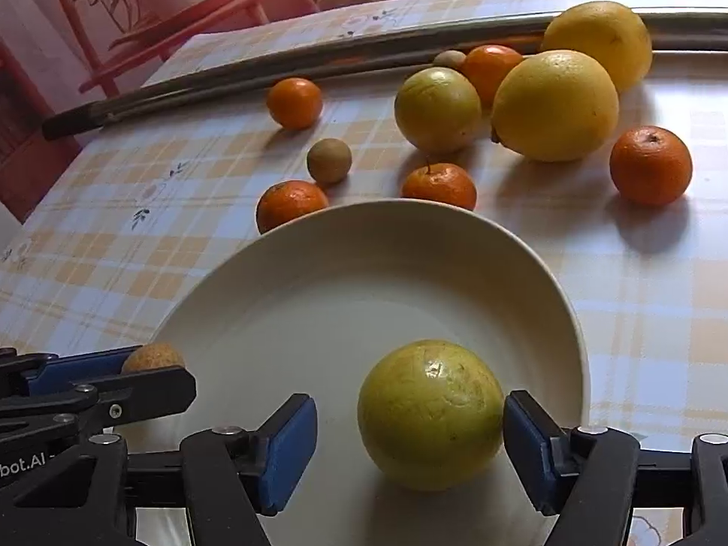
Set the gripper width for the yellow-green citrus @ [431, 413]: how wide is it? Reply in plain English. My estimate is 3.8 centimetres.
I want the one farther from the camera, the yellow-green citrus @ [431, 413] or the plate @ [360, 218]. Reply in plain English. The plate sits farther back.
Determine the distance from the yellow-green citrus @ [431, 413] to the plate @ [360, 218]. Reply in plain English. 14.2 centimetres or so.
